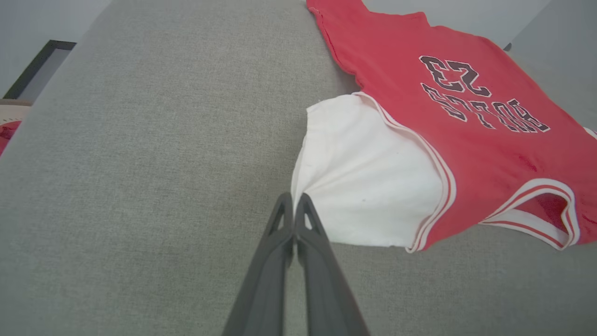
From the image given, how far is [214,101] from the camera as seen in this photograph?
0.245m

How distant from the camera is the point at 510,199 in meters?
0.202

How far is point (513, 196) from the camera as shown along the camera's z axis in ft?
0.666

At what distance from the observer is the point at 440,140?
21.6cm

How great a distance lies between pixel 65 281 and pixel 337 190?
0.763 ft

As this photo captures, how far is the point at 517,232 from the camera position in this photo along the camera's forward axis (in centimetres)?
22.9

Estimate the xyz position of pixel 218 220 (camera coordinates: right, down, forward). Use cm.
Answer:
(-7.0, 5.2, 20.3)

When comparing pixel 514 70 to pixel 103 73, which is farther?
pixel 514 70

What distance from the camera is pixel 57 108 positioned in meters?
0.235

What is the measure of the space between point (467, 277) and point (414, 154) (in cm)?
14.1

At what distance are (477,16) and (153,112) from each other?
75.6 centimetres

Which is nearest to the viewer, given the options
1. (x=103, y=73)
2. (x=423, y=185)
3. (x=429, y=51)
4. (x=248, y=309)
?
(x=248, y=309)

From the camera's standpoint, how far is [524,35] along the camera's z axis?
0.636 meters

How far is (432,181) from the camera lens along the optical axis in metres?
0.164

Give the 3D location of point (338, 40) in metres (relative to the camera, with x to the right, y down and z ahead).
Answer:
(0.055, -0.162, 0.306)

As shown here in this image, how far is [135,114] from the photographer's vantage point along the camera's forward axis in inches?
9.14

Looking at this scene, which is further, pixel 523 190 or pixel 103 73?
pixel 103 73

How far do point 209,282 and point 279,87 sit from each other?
206mm

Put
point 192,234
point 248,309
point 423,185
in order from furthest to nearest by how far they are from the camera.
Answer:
point 192,234
point 423,185
point 248,309

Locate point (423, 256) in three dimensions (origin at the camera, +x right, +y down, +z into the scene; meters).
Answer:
(0.118, 0.089, 0.212)

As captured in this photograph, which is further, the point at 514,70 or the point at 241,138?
the point at 514,70

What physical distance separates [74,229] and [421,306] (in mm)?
311

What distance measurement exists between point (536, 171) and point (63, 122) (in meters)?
0.489
